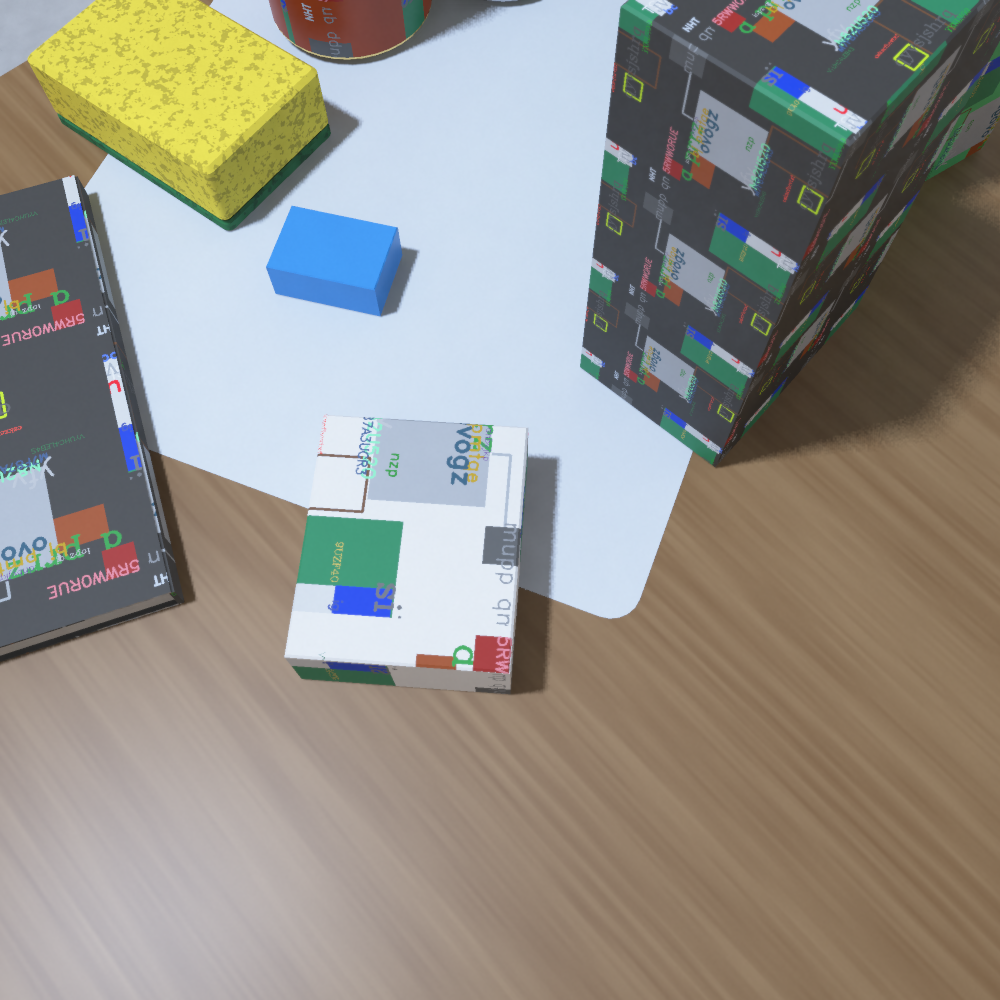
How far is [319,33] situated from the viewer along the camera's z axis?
17.77 inches

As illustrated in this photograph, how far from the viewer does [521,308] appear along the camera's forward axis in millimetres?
414

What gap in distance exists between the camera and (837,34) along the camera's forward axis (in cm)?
24.3

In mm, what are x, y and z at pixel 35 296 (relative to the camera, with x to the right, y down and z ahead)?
(-181, -79, 404)

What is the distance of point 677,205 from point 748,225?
0.02 metres

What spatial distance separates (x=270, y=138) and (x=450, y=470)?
16.7 centimetres

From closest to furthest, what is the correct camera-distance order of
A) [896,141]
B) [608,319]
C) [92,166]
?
[896,141] < [608,319] < [92,166]

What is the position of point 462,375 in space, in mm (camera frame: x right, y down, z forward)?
(-15, -48, 403)

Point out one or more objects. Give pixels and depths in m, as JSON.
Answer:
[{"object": "block", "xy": [335, 260], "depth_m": 0.402}, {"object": "sponge", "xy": [185, 100], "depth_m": 0.411}]

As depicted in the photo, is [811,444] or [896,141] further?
[811,444]

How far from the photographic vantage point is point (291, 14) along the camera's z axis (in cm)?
44.9

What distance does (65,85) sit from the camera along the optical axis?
1.369 feet

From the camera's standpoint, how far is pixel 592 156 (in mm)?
444

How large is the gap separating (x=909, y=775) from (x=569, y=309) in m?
0.21

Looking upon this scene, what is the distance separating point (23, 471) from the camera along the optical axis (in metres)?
0.37

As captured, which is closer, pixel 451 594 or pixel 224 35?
pixel 451 594

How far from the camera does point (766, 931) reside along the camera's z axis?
323 millimetres

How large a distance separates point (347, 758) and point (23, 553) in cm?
13.4
